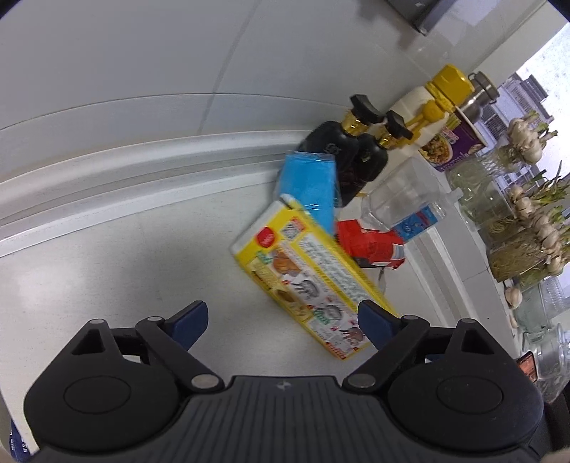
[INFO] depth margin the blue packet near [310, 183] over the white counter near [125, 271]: 62 millimetres
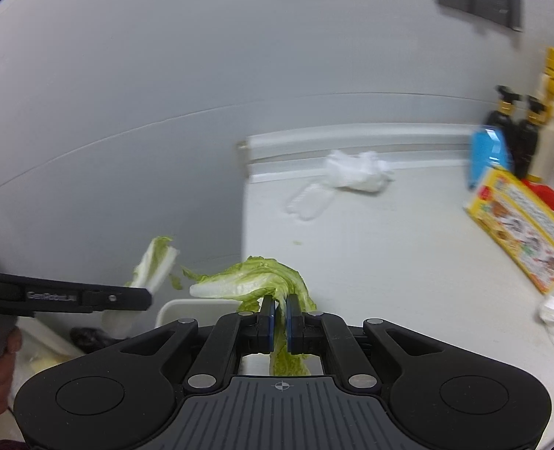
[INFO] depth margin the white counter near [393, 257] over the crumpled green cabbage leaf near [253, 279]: 120 millimetres
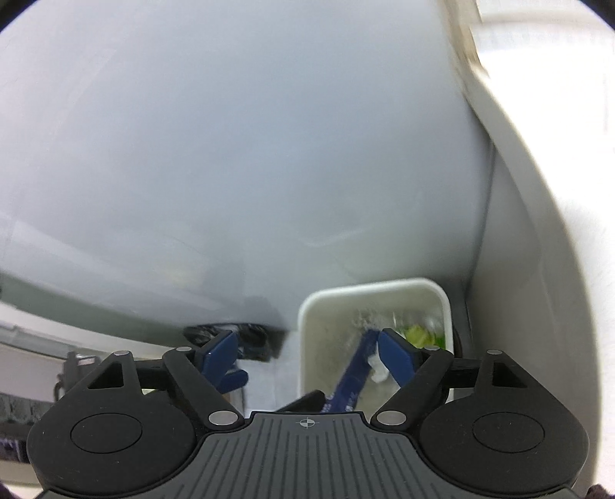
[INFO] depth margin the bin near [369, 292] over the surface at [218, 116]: 225 millimetres
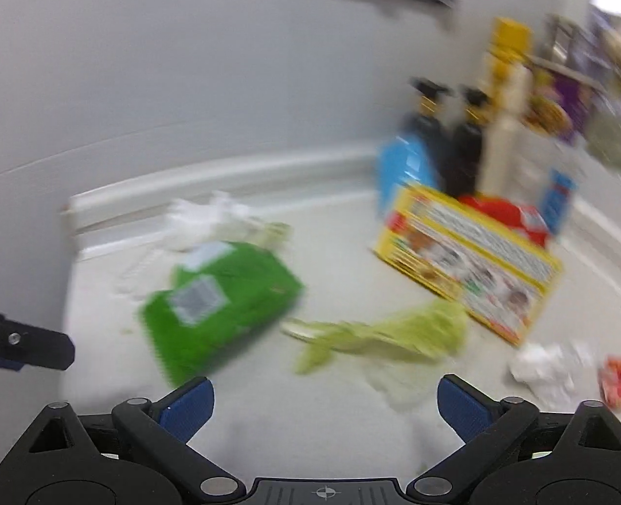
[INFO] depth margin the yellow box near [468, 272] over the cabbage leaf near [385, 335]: 42 millimetres
